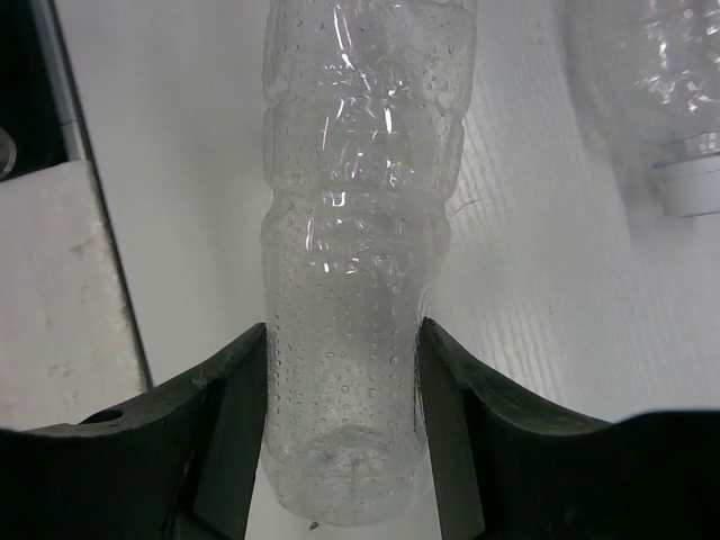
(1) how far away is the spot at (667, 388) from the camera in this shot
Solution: Approximately 7.9 inches.
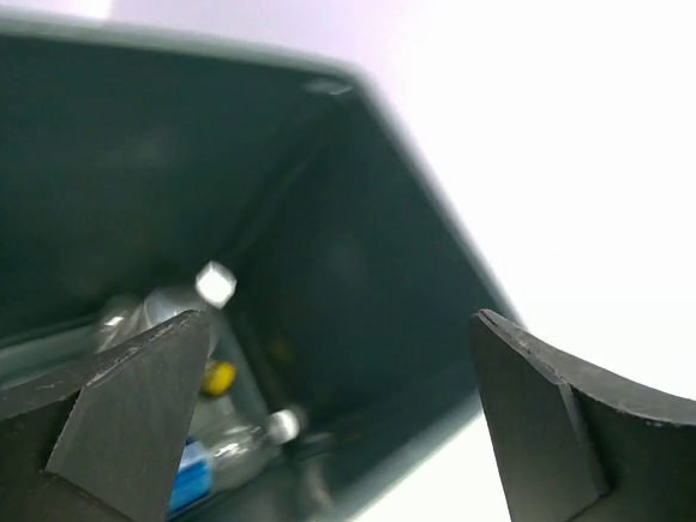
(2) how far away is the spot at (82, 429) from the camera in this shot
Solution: Approximately 3.3 inches.
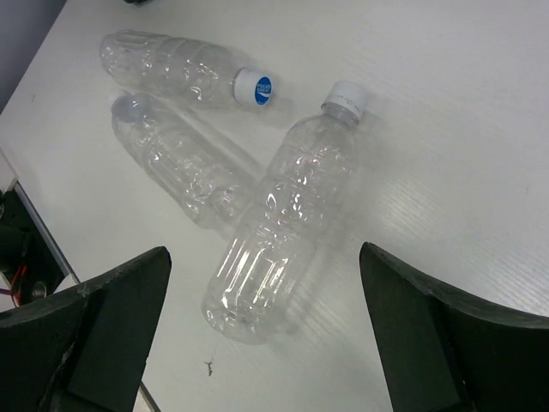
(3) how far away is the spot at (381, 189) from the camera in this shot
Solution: Approximately 10.7 inches.
